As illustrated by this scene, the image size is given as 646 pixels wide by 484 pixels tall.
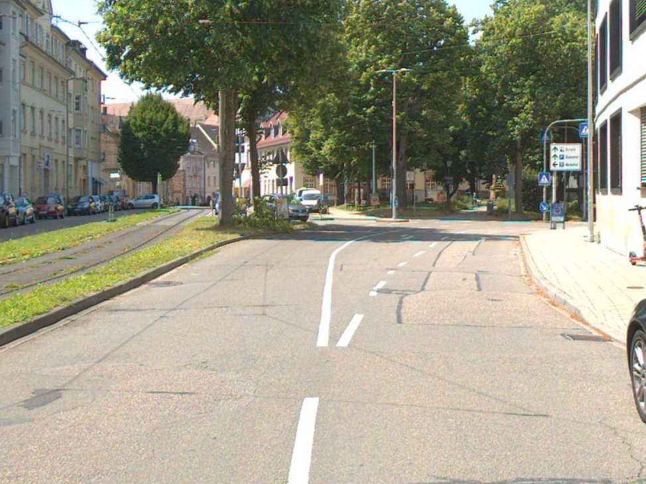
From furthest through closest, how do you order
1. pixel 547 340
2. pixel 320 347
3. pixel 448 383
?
pixel 547 340
pixel 320 347
pixel 448 383

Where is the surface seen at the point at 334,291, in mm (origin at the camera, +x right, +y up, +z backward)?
(206, -793, -18153)

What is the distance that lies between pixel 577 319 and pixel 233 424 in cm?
801

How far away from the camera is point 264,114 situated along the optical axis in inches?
2070

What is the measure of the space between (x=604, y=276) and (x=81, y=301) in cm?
938

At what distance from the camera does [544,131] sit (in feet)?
243

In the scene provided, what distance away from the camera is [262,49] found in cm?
4109

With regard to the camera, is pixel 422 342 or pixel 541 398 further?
pixel 422 342

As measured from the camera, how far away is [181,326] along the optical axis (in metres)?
13.7

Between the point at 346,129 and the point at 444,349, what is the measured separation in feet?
205

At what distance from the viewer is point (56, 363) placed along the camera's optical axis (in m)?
10.8

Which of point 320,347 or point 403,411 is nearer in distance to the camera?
point 403,411

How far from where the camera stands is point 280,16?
4122 centimetres

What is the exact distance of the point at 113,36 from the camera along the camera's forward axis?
4245cm

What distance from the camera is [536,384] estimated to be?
894 cm

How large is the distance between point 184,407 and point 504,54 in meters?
66.5

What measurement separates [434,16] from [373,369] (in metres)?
65.9

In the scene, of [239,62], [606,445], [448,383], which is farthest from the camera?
[239,62]

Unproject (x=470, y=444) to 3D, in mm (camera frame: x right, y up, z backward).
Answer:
(913, -1199, -6662)

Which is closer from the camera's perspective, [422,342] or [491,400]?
[491,400]

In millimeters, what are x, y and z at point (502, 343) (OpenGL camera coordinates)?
(1987, -1072, -11817)

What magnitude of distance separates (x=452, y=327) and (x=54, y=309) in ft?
18.0

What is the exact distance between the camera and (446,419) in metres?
7.46
